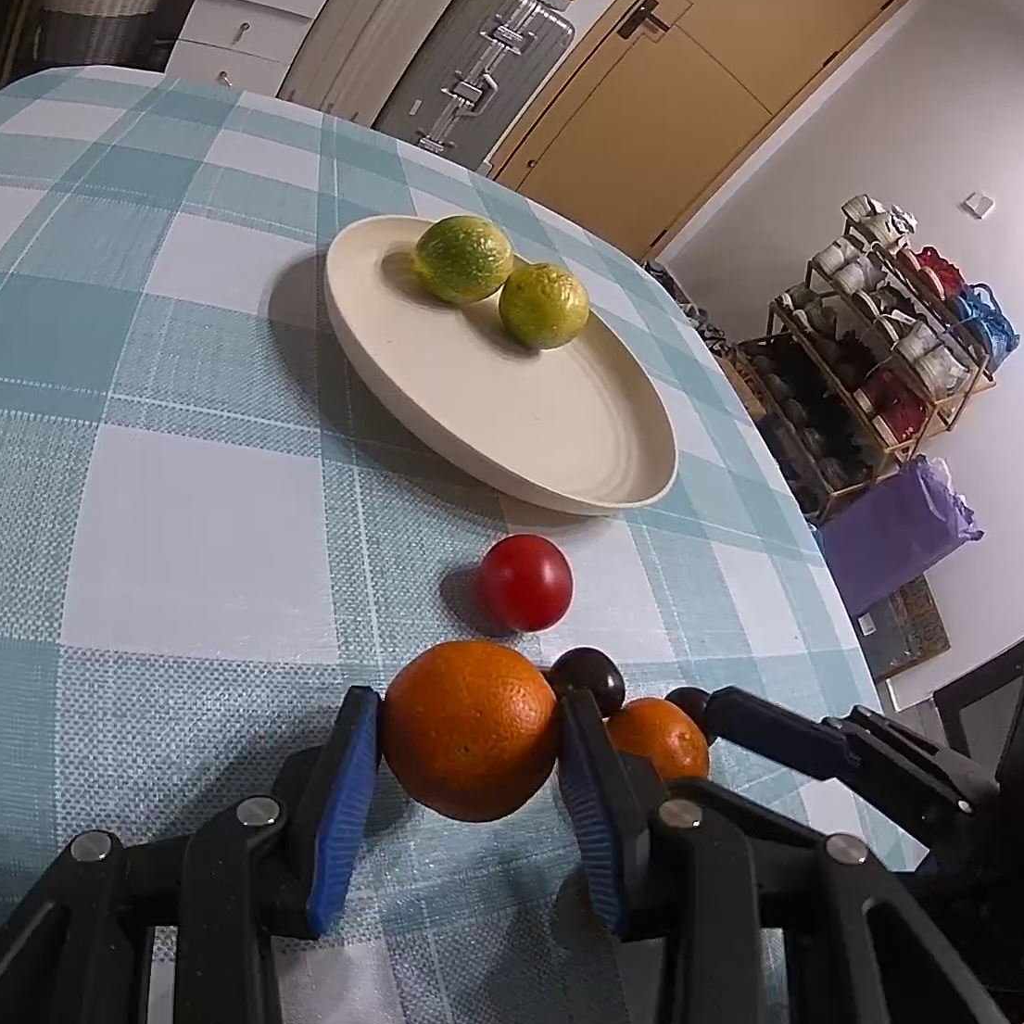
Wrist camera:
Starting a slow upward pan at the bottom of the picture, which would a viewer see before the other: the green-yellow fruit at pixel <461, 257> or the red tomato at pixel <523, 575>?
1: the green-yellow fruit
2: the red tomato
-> 2
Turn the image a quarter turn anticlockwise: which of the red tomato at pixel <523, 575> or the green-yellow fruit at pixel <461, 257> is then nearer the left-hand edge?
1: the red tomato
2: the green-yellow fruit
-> 2
